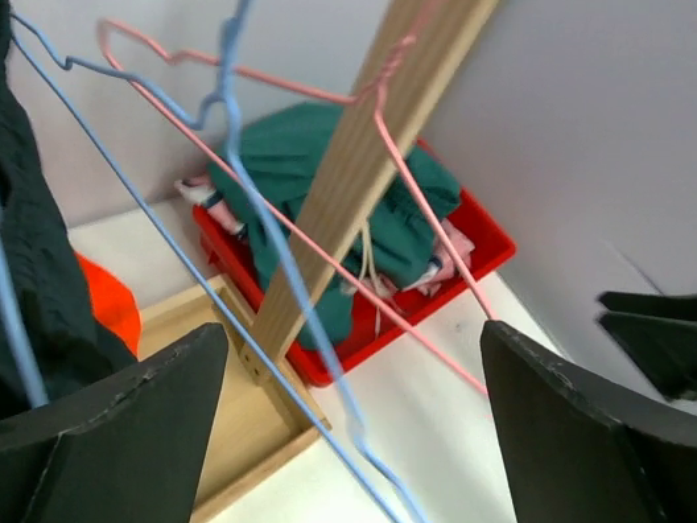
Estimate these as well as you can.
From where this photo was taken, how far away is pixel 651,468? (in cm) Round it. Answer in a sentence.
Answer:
Looking through the camera, pixel 651,468 is about 6 centimeters away.
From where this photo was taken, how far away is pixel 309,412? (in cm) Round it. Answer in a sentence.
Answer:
Looking through the camera, pixel 309,412 is about 57 centimeters away.
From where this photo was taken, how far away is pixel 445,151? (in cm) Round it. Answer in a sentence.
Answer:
Looking through the camera, pixel 445,151 is about 100 centimeters away.
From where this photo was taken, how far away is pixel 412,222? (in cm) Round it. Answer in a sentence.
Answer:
Looking through the camera, pixel 412,222 is about 76 centimeters away.
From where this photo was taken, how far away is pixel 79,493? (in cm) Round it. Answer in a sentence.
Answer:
Looking through the camera, pixel 79,493 is about 7 centimeters away.
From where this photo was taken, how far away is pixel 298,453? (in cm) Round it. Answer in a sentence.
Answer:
Looking through the camera, pixel 298,453 is about 57 centimeters away.
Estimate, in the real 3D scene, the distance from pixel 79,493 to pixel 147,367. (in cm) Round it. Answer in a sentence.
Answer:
The distance from pixel 79,493 to pixel 147,367 is 4 centimeters.
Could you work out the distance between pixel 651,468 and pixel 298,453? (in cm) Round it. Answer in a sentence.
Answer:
The distance from pixel 651,468 to pixel 298,453 is 55 centimeters.
